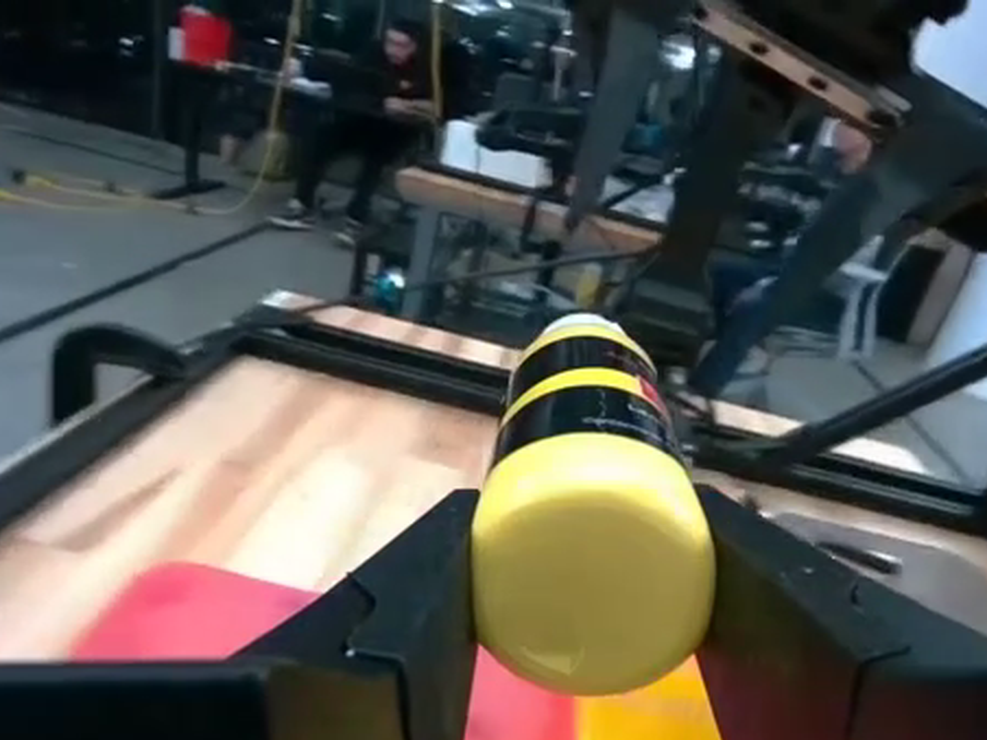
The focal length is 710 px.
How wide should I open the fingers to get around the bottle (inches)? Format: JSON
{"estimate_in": 1.1}
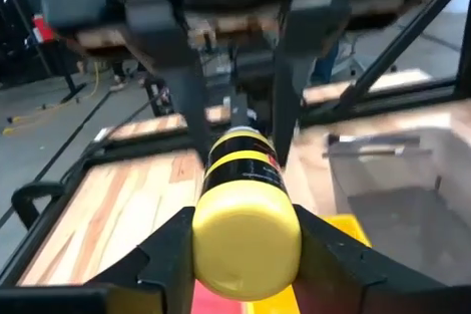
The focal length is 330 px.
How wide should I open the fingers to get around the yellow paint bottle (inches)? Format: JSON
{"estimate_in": 1.1}
